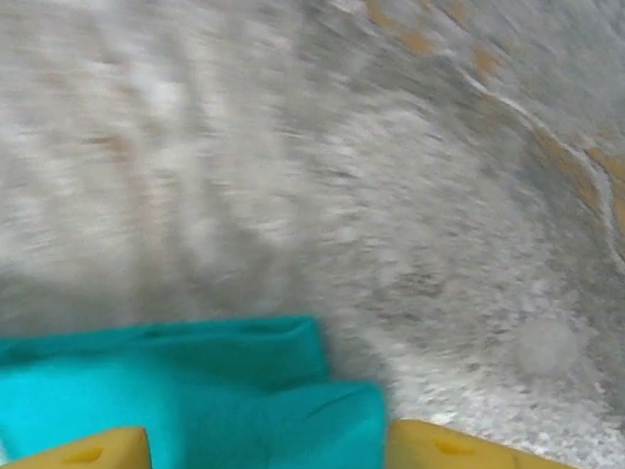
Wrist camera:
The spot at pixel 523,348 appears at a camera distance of 0.12 meters.
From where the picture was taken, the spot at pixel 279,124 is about 0.13 meters away.
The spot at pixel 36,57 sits 0.15 meters from the camera.
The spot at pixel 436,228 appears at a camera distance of 0.12 meters.
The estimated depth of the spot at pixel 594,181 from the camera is 0.12 meters.
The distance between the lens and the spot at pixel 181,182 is 0.14 meters.
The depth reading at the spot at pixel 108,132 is 0.14 meters.
